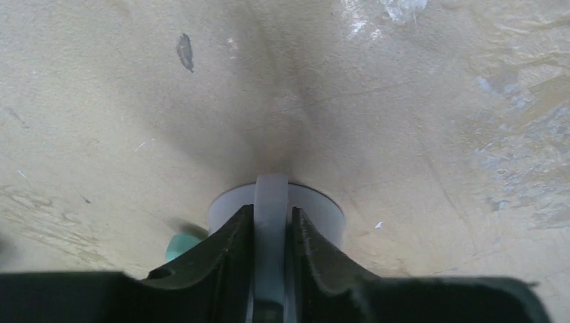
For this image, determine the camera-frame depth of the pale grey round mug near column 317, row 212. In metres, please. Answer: 0.162 m.
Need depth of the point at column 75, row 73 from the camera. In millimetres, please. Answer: The depth is 122 mm.
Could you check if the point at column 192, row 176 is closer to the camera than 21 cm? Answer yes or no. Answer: yes
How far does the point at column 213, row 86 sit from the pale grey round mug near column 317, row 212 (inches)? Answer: ~3.3 in
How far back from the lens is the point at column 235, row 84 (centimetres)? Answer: It's about 12.3 cm away.
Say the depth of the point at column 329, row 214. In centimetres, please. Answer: It's 16.9 cm away.
